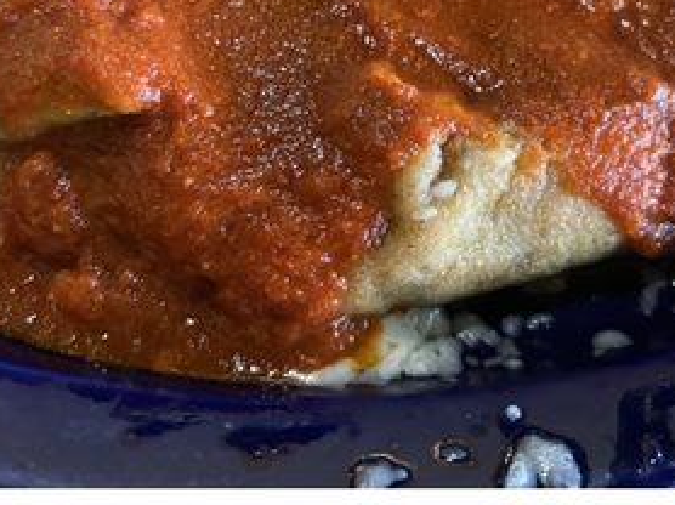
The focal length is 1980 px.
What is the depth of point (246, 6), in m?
0.350
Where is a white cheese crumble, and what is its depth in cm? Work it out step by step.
Location: (542, 464)
Opposite edges: (506, 462), (579, 467)
Size in pixels = √((579 − 506)² + (467 − 462)²) = 73 px
Real size ≈ 1.1 cm
Distance from the camera = focal length × real size / size in pixels = 1980 × 1.1 / 73 = 29.8 cm
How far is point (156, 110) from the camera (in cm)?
33.3
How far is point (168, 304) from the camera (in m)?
0.329
